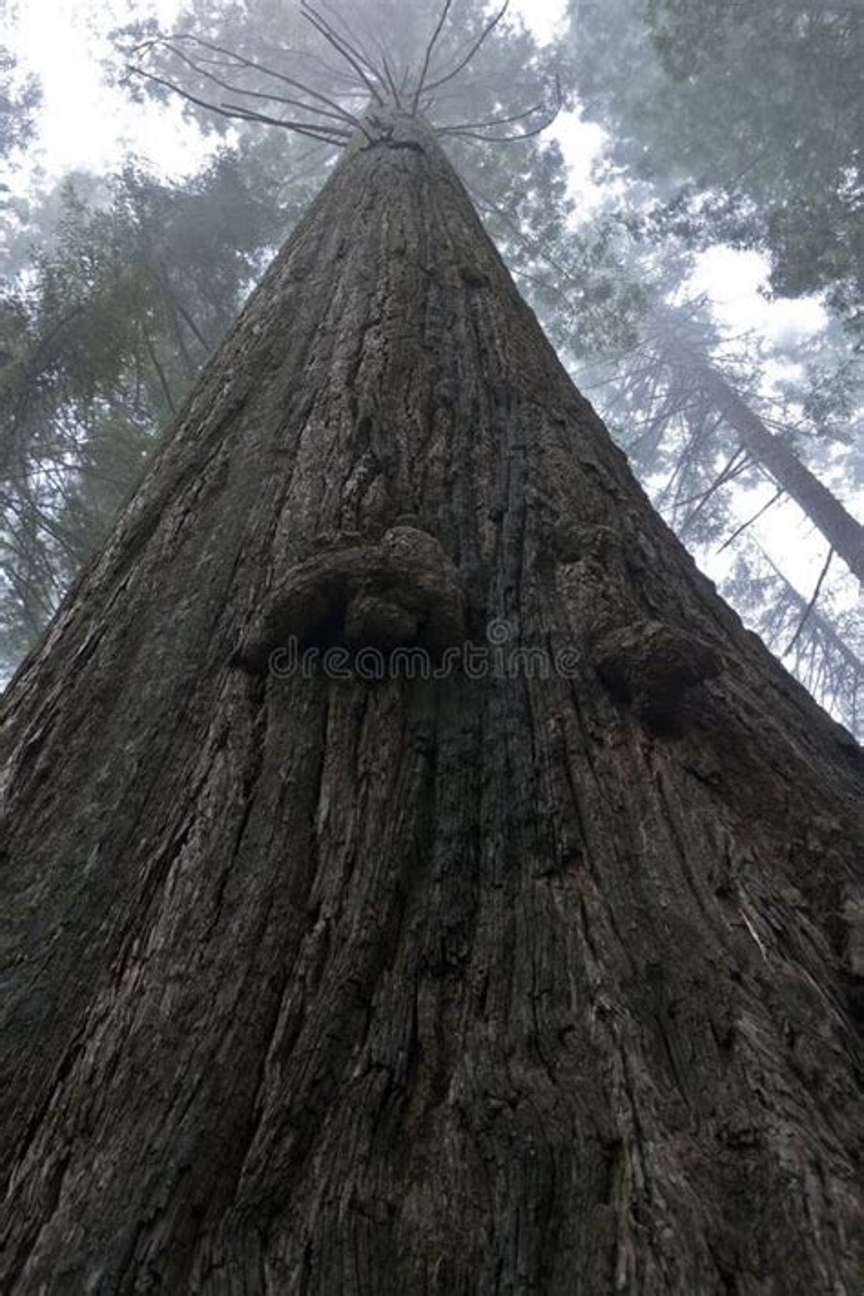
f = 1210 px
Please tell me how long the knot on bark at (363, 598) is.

55.0 centimetres.

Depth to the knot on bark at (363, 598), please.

309.2 centimetres.

